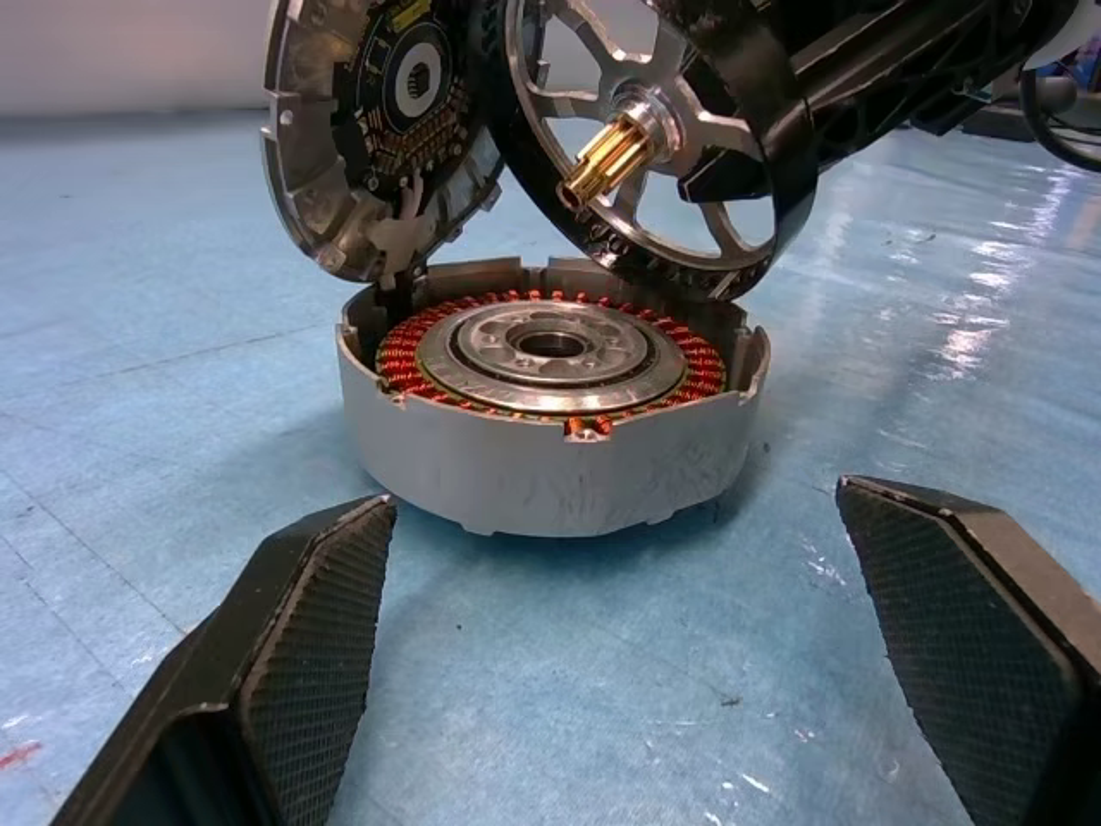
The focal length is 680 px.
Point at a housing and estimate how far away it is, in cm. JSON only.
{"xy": [553, 451], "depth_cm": 10.9}
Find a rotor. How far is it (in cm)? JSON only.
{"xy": [645, 147], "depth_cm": 13.7}
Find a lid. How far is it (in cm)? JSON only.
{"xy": [370, 128], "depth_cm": 13.4}
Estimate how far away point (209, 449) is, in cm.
15.2
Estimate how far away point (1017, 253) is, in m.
0.35
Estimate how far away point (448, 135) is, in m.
0.16
